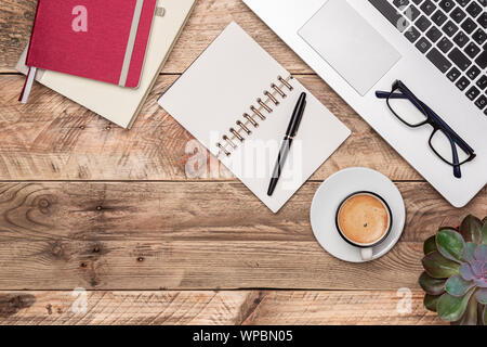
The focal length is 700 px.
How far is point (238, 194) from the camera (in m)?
0.922
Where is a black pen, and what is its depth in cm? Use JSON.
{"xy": [288, 142], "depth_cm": 90.5}
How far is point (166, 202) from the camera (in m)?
0.928
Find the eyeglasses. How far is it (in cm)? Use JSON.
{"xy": [429, 116], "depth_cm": 86.7}
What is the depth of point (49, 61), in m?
0.916
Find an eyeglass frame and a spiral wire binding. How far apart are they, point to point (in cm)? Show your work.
Eyeglass frame: at (431, 121), depth ~ 86.8 cm
Spiral wire binding: at (254, 115), depth ~ 91.6 cm
Offset in the image plane ~ 21.9 cm
Depth offset = 91.6 - 86.8 = 4.8 cm
Straight-line distance = sqrt(offset in the image plane**2 + depth offset**2) = sqrt(21.9**2 + 4.8**2) = 22.4 cm
